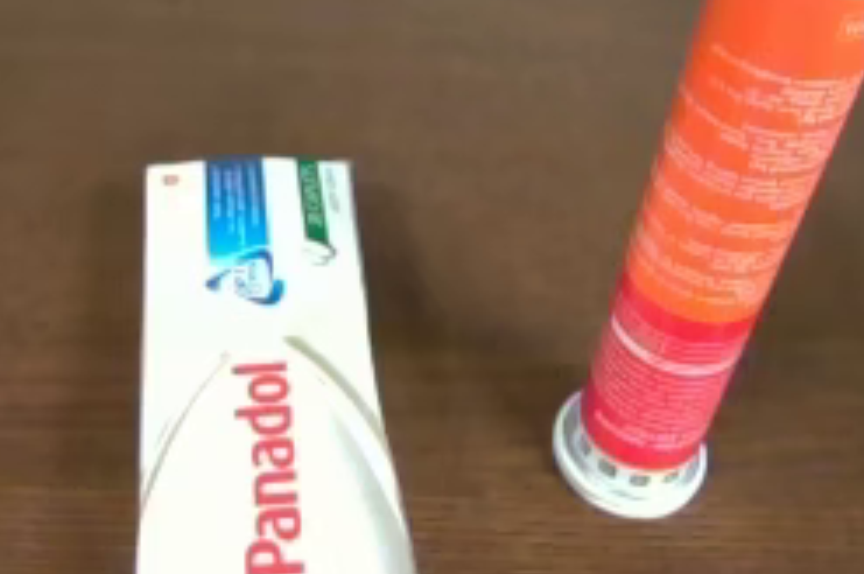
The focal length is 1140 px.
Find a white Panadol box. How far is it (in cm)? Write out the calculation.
Pixel: (271, 523)
Endpoints: (141, 422), (378, 410)
Size in the image = √((378 − 141)² + (422 − 410)²) = 237 px
True size ≈ 4.7 cm
Distance from the camera = focal length × true size / size in the image = 1140 × 4.7 / 237 = 22.6 cm
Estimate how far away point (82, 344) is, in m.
0.274
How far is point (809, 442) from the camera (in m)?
0.270
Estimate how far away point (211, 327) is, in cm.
24.4
